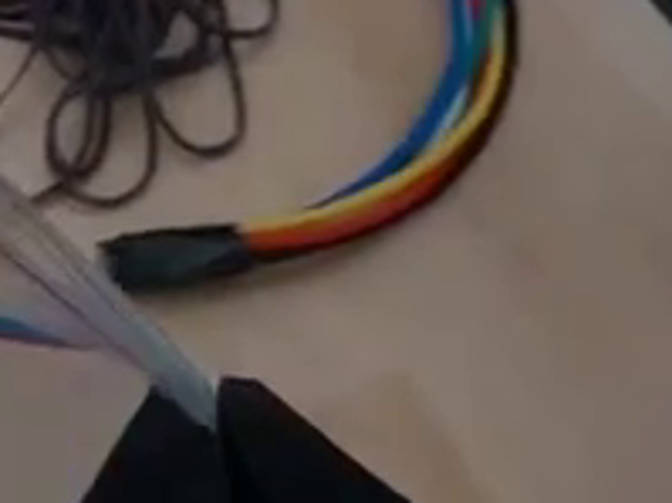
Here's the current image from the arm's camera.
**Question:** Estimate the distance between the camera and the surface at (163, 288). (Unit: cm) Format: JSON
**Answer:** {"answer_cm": 30.0}

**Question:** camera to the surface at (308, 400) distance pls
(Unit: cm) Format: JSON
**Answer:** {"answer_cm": 30.1}

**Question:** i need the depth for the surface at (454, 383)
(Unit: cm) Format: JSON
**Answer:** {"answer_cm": 31.4}

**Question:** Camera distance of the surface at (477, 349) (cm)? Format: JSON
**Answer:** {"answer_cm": 32.1}

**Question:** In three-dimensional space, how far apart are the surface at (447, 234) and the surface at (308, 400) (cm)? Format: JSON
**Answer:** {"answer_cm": 7.2}

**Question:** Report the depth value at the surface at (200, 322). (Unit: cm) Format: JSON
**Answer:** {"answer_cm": 30.5}

